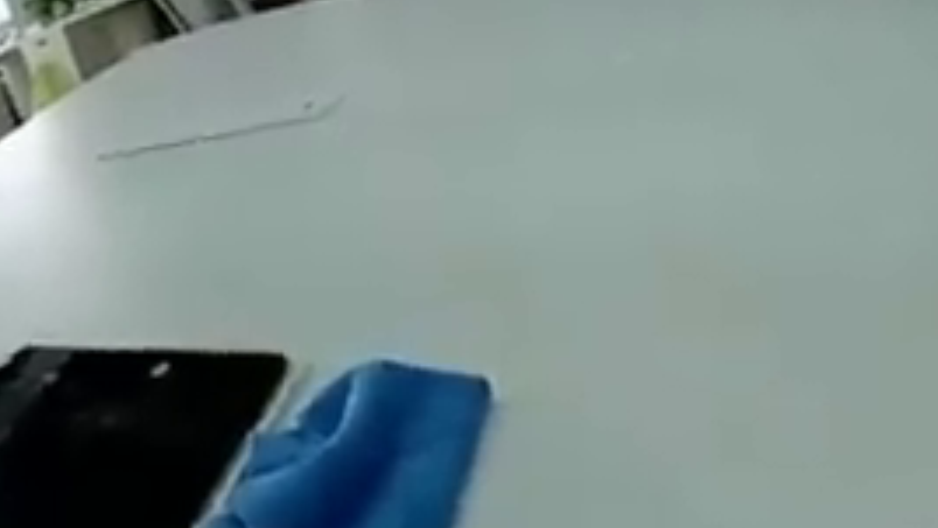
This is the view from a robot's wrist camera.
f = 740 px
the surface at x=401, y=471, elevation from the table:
1.8 centimetres
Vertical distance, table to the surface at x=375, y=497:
2.0 centimetres
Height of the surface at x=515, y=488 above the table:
0.0 centimetres
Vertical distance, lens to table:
19.9 centimetres
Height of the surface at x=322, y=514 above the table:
2.9 centimetres
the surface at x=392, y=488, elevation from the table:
1.8 centimetres
